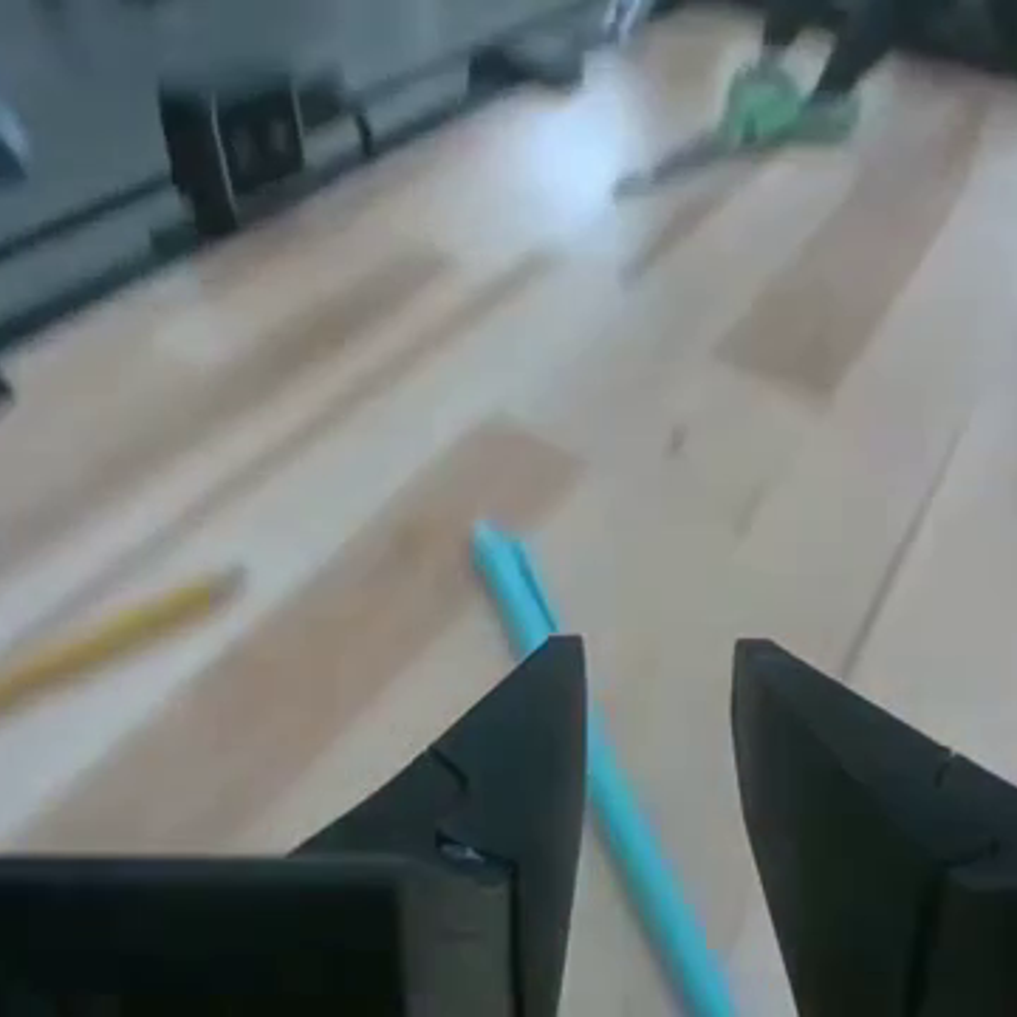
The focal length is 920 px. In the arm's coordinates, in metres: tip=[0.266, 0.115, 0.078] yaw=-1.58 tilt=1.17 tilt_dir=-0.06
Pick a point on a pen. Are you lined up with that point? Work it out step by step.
Pen: at (625, 815)
Going straight down, the gripper lands at: (565, 976)
Offset right in the image ≈ 0.013 m
Offset up in the image ≈ 0.032 m
Image right, in the arm's axes = (cos(yaw), sin(yaw)) = (cos(-1.58), sin(-1.58)) = (-0.009, -1.000)
Image up, in the arm's axes = (-sin(yaw), cos(yaw)) = (1.000, -0.009)
Move = offset right * image right + offset up * image up = 0.013 * (-0.009, -1.000) + 0.032 * (1.000, -0.009) = (0.032, -0.013) m
Goal = tip + move = (0.266, 0.115) + (0.032, -0.013) = (0.298, 0.102) m
Length of the move = sqrt(0.032^2 + (-0.013)^2) = 0.035 m
Lined up (within 0.02 m)? 0.035 >= 0.02, so no
